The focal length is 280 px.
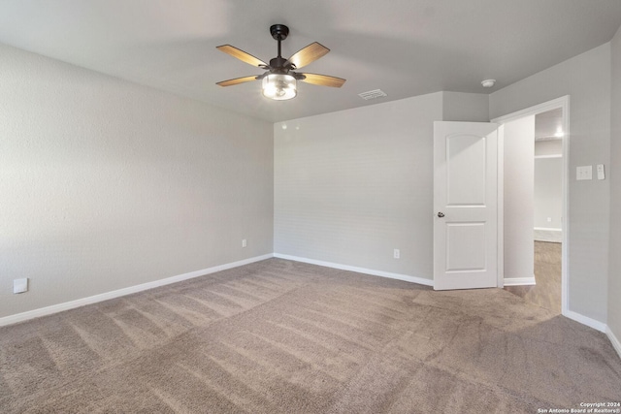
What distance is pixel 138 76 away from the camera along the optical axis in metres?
3.18

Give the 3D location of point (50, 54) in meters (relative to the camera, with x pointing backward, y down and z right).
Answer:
(-2.71, -1.47, -2.50)

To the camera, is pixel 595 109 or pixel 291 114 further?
pixel 291 114

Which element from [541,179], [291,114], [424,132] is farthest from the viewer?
[541,179]

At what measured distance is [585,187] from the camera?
2605 mm

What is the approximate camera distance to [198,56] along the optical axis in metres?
2.72

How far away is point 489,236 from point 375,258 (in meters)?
1.51

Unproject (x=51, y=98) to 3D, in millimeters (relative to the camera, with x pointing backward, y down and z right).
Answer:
(-2811, -1084, -2580)

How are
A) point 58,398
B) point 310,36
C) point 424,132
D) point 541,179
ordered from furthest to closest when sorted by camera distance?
1. point 541,179
2. point 424,132
3. point 310,36
4. point 58,398

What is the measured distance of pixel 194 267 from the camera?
13.4 ft

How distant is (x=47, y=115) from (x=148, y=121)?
37.8 inches

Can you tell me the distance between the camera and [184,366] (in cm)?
198

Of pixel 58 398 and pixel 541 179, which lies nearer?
pixel 58 398

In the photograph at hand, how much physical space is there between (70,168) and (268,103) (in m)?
2.51

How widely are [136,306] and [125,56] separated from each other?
255 centimetres

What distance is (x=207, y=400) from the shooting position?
65.4 inches

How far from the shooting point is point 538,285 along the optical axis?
371cm

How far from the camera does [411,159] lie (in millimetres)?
3893

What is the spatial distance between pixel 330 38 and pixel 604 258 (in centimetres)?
305

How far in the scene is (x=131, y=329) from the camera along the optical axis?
2.52 m

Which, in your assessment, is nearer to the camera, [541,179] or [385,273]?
[385,273]

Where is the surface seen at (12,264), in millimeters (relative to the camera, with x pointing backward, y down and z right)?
(-2619, 532, -2774)

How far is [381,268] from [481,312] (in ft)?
4.84
